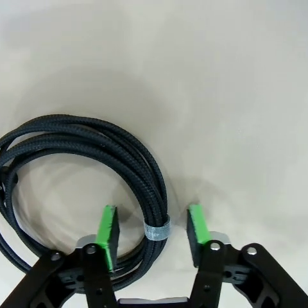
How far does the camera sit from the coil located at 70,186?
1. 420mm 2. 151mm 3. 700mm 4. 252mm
2. 151mm
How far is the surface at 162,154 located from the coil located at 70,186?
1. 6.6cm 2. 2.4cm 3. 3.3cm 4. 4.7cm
1. 6.6cm
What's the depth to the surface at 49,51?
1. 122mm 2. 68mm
1. 122mm
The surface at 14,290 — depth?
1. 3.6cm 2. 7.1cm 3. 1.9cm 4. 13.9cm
2. 7.1cm
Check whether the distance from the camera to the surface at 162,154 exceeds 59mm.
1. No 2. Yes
2. Yes
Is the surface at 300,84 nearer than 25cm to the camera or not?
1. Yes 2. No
1. Yes
